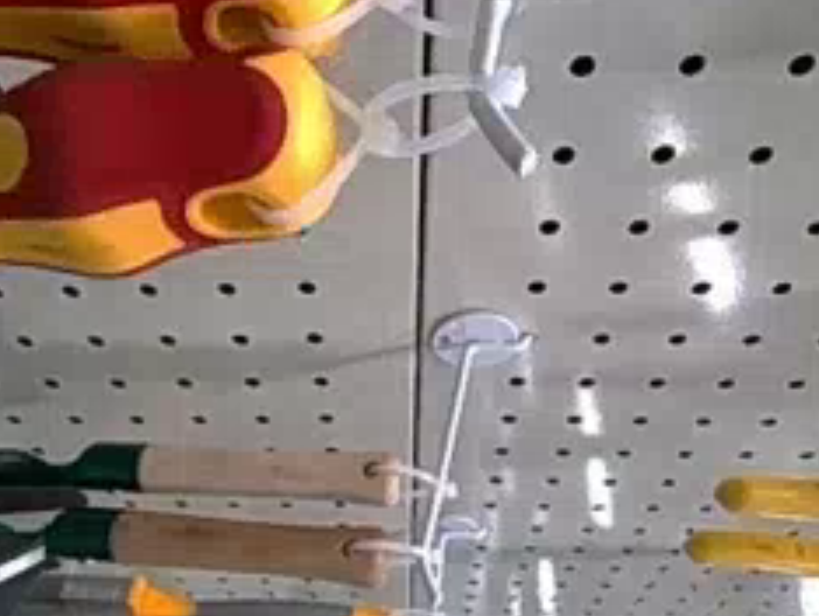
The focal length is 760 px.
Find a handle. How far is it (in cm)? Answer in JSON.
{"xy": [176, 470], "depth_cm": 25.7}
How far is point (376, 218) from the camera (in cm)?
24.6
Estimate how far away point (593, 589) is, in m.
0.514
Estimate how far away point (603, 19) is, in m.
0.190
